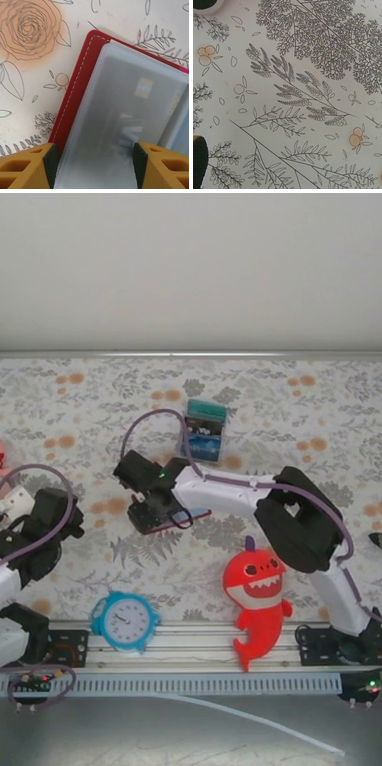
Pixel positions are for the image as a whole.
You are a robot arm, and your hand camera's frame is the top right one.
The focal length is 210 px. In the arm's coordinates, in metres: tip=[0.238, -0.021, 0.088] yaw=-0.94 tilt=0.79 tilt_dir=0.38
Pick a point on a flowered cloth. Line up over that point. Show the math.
Flowered cloth: at (320, 45)
Going straight down, the gripper lands at: (283, 141)
Error right in the image ~ 0.033 m
Error up in the image ~ 0.085 m
Image right, in the arm's axes = (cos(yaw), sin(yaw)) = (cos(-0.94), sin(-0.94)) = (0.590, -0.808)
Image up, in the arm's axes = (-sin(yaw), cos(yaw)) = (0.808, 0.590)
Move = error right * image right + error up * image up = 0.033 * (0.590, -0.808) + 0.085 * (0.808, 0.590) = (0.088, 0.023) m
Target = tip + move = (0.238, -0.021) + (0.088, 0.023) = (0.326, 0.002) m
Distance to move = sqrt(0.088**2 + 0.023**2) = 0.091 m
Already lined up (within 0.02 m)? 0.091 >= 0.02, so no
